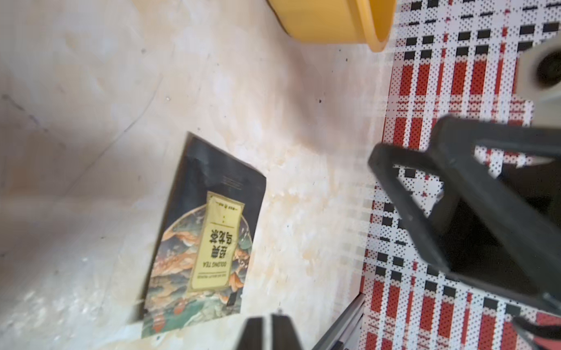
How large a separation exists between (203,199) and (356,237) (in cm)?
41.6

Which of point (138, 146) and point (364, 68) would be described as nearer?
point (138, 146)

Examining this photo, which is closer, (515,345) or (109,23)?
(109,23)

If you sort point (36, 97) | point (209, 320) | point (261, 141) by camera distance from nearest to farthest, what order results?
point (36, 97) < point (209, 320) < point (261, 141)

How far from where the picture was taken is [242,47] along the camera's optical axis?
6.46 inches

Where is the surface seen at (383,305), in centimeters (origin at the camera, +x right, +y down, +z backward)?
(23.3, 28.2, -64.7)

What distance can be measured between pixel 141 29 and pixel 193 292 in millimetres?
126

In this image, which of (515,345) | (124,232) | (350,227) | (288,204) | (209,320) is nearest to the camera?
(124,232)

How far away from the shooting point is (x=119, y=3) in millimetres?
99

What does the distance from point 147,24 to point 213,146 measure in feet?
0.208

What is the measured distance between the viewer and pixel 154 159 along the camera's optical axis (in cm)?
12.1

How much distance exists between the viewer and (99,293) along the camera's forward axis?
0.106 meters

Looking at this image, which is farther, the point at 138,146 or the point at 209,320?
the point at 209,320

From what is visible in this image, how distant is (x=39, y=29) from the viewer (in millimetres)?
79

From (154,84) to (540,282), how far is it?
0.559ft

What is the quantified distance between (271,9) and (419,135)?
55.2cm

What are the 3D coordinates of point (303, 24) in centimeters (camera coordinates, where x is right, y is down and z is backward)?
(1.5, -9.3, -18.3)

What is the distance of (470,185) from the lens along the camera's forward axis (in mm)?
113

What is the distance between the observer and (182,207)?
139mm

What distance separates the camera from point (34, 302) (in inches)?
3.41

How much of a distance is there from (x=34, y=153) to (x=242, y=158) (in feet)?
0.362

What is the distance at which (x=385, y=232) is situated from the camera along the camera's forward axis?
2.146 ft

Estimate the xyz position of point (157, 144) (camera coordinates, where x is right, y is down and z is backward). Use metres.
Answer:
(-0.056, -0.013, -0.121)
